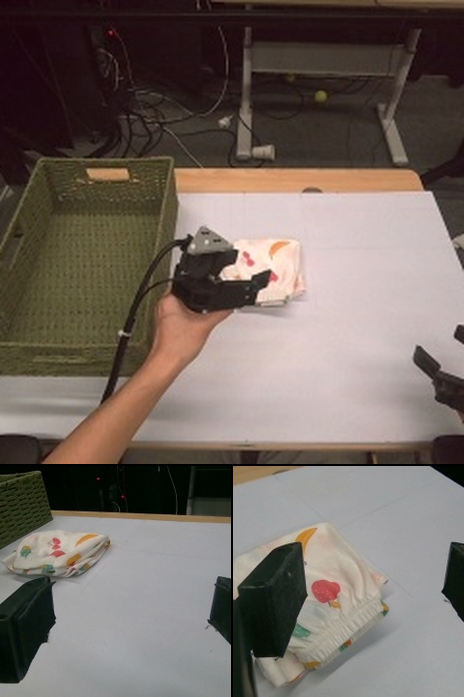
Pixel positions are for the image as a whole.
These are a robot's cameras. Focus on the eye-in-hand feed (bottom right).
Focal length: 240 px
Relative to the camera, is point (379, 493) nearer than the cloth at (317, 603)?
A: No
B: Yes
A

What's the distance between the cloth at (317, 603) and point (234, 473)?
A: 29.0 cm
B: 18.9 cm
C: 12.3 cm
D: 44.7 cm
A

Estimate depth: point (376, 562).
A: 29.1 cm
B: 49.5 cm
A

Could you estimate how far point (451, 616) is from the camera?
A: 49.2 cm
B: 26.0 cm
B

Give an estimate of the distance between point (302, 651) and point (379, 493).
A: 28.6 cm
B: 16.0 cm
A

Give the 3D distance separating point (296, 574) and point (376, 562).
A: 78.2 cm
B: 154.6 cm
C: 20.0 cm
D: 39.5 cm
C

Camera distance of point (296, 574)?
A: 14.0 cm
B: 10.0 cm
B

